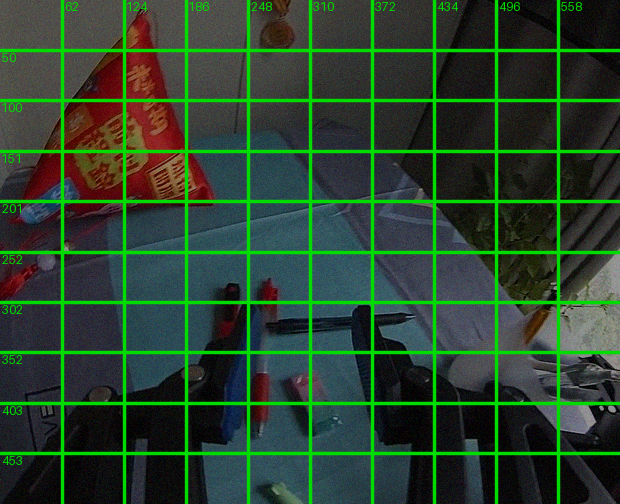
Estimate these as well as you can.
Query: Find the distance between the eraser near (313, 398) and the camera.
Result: 21.4 centimeters
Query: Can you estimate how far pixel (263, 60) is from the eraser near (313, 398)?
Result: 58.5 centimeters
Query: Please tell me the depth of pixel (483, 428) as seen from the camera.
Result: 6.7 centimeters
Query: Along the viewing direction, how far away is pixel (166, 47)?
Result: 43.2 centimeters
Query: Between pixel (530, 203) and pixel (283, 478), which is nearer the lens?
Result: pixel (283, 478)
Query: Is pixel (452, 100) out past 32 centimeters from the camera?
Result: yes
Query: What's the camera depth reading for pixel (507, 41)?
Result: 55.3 centimeters
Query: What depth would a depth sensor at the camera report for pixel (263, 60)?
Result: 53.5 centimeters
